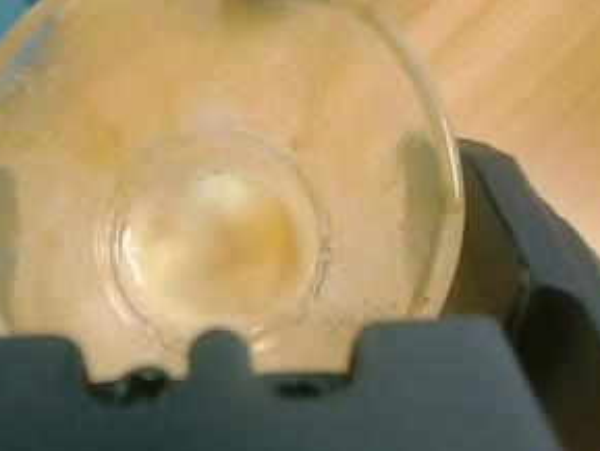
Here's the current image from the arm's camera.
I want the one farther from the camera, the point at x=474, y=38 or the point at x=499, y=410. point at x=474, y=38
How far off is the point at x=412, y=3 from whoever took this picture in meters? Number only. 0.267
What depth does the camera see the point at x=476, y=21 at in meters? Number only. 0.267
